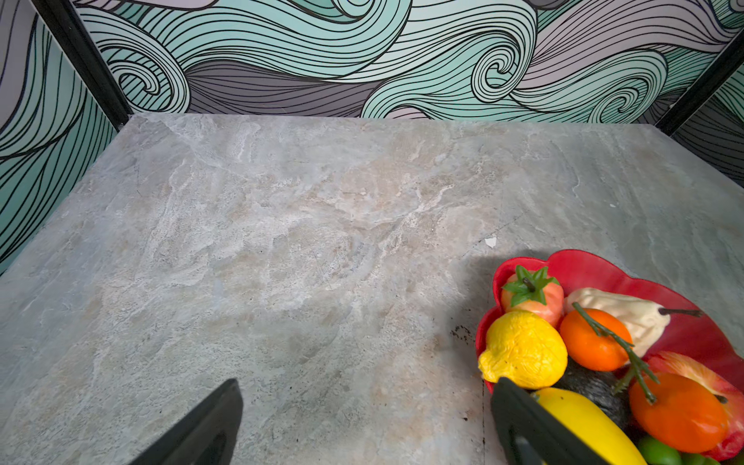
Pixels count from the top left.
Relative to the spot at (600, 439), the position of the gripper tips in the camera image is higher.
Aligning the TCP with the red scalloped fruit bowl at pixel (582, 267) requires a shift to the right.
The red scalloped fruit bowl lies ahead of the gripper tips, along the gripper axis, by 182 mm.
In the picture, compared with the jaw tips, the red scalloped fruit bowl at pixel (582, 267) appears higher.
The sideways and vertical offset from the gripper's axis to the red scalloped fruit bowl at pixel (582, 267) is 240 mm right and 71 mm down.
